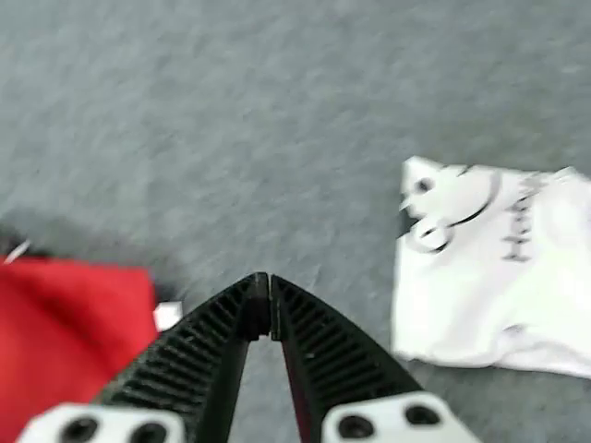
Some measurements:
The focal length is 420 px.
farther target (point [455, 193], the red shirt seen at [65, 351]) ... Point [455, 193].
viewer distance to point [42, 331] ... 237 millimeters.
point [548, 385] distance from lens ... 305 millimeters.
point [190, 92] camera depth ... 343 millimeters.
depth at point [379, 25] ... 357 millimeters.
